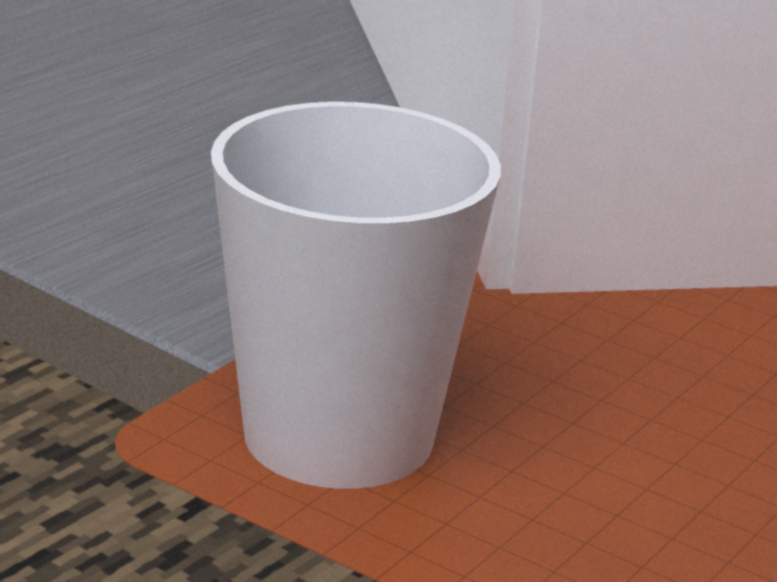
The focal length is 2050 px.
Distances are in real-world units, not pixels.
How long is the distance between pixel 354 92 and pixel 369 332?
0.293 meters

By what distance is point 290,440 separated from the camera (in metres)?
0.553

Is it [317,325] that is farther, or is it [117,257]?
[117,257]

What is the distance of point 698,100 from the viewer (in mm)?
645

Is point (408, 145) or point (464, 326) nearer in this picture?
point (408, 145)

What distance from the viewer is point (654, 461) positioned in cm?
58.2

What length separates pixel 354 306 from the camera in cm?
52.3

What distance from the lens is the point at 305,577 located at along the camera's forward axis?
6.587ft

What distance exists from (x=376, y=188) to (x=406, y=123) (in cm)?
2.1

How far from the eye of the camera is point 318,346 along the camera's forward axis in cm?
53.2

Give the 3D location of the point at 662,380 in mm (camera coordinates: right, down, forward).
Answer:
(83, 27, 622)

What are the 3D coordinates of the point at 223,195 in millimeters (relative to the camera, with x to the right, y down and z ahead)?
(-42, -25, 529)

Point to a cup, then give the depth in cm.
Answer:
(347,285), 52.0 cm

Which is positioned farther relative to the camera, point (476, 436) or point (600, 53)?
point (600, 53)

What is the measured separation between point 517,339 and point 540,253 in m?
0.036

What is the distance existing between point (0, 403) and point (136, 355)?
5.453ft

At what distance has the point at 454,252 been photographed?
0.527 metres

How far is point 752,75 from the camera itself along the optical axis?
0.644 meters
